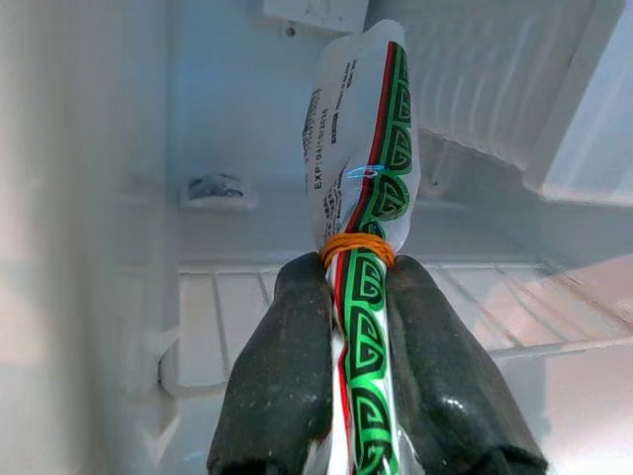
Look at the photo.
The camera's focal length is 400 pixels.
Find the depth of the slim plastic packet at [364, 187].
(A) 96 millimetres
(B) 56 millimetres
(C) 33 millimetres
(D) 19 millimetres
A
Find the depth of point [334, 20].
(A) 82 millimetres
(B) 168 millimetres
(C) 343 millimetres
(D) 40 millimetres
C
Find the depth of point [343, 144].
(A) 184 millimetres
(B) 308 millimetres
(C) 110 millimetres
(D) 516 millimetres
C
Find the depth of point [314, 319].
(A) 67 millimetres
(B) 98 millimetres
A
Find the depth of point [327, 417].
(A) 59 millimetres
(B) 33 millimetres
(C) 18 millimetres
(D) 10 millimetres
A
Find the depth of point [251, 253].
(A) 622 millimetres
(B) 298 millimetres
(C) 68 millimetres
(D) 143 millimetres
B
